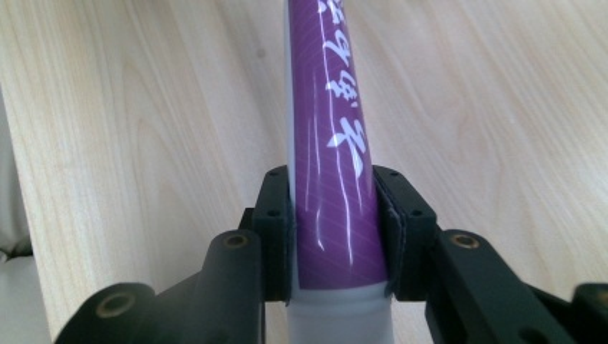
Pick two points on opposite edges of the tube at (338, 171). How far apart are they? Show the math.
Physical size ≈ 2.3 cm
Edges: (290, 172), (371, 171)
Size in pixels = √((371 - 290)² + (172 - 171)²) = 81 px
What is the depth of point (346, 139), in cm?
8.5
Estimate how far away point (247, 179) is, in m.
0.176
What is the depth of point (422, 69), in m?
0.199
